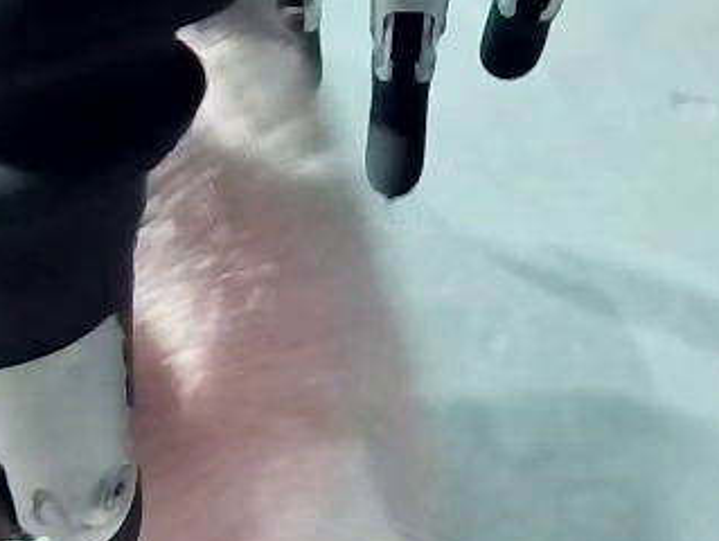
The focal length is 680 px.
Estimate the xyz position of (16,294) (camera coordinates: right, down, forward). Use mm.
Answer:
(-31, 2, 59)

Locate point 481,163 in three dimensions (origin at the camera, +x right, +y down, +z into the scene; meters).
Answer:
(0.047, -0.043, 0.269)

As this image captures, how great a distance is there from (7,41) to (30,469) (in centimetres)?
4.8

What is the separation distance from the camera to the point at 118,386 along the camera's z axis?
0.076 metres

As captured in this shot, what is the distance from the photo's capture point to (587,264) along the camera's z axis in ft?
0.940

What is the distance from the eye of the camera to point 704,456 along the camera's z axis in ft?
0.953

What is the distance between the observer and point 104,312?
6.8cm

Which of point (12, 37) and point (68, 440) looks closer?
point (12, 37)

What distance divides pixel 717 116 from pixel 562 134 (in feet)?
0.427

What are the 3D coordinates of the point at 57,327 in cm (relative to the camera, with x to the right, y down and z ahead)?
(-2.9, 0.6, 6.4)

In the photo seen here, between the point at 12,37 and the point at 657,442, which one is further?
the point at 657,442

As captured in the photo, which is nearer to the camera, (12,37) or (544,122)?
(12,37)

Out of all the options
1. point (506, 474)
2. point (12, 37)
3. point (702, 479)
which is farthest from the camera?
point (702, 479)

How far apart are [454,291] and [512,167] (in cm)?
6.8

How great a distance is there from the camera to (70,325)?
65mm

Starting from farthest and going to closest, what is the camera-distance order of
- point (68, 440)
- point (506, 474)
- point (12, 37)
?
point (506, 474) → point (68, 440) → point (12, 37)

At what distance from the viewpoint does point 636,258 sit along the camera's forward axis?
0.305m

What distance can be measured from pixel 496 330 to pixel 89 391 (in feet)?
0.634

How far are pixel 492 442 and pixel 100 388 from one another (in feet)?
0.593

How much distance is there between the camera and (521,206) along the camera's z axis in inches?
10.85

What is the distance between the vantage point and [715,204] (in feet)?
1.157

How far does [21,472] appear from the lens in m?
0.071
